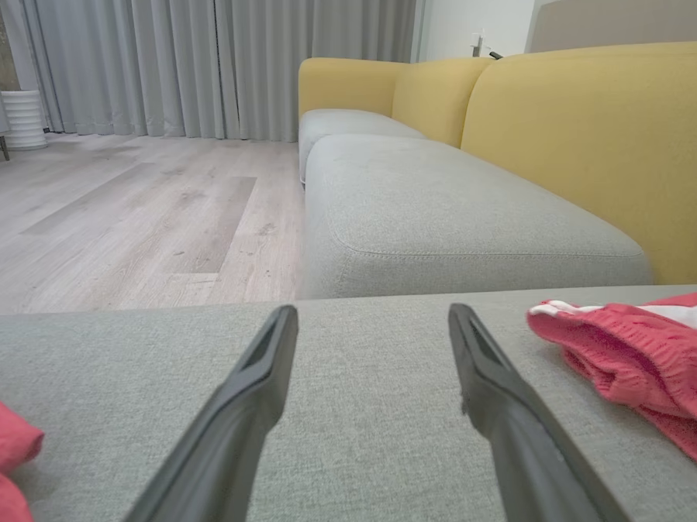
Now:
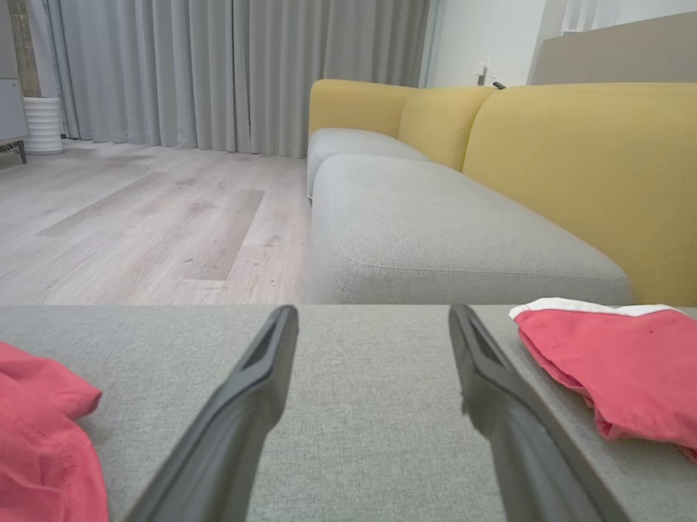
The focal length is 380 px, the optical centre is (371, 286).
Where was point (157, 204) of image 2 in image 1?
[145, 195]
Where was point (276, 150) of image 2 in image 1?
[266, 135]
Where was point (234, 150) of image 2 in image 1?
[223, 137]
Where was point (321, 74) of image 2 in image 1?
[309, 54]
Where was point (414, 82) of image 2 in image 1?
[406, 57]
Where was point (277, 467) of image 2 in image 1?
[266, 521]
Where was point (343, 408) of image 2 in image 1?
[346, 433]
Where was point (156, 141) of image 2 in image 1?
[143, 131]
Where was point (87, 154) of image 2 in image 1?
[71, 147]
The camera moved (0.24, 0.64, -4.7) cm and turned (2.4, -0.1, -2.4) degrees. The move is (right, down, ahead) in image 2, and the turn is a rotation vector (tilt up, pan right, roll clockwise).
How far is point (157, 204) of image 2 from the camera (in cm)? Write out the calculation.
Same point in image 1: (145, 195)
Lens distortion: small
Corrected for the turn = (145, 195) rotated by (-2.4, 0.1, 2.4) degrees = (152, 203)
Disparity in x = 152 - 157 = -5 px, too small to triangulate
Estimated depth ≈ 176.9 cm
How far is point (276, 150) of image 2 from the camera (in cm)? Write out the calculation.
Same point in image 1: (266, 135)
Lens distortion: small
Corrected for the turn = (266, 135) rotated by (-2.4, 0.1, 2.4) degrees = (274, 149)
Disparity in x = 274 - 276 = -2 px, too small to triangulate
Estimated depth ≈ 340.6 cm
